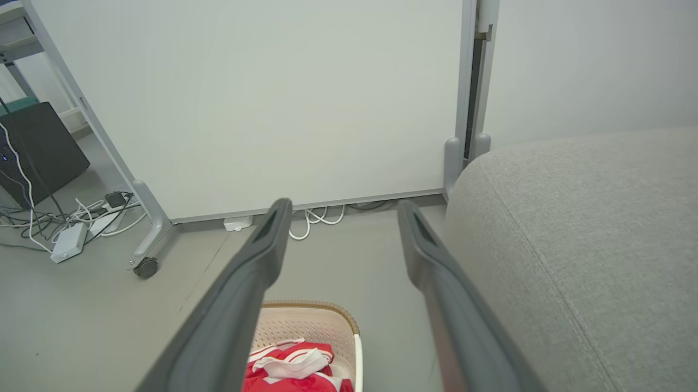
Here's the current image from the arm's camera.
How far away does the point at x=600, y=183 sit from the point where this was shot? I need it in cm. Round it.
Roughly 29 cm.
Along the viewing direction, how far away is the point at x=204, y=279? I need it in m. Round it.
It's about 0.76 m away.
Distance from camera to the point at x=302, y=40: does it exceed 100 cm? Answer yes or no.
No
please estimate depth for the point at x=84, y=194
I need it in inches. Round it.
About 56 in from the camera.
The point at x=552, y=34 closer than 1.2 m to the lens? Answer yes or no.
Yes
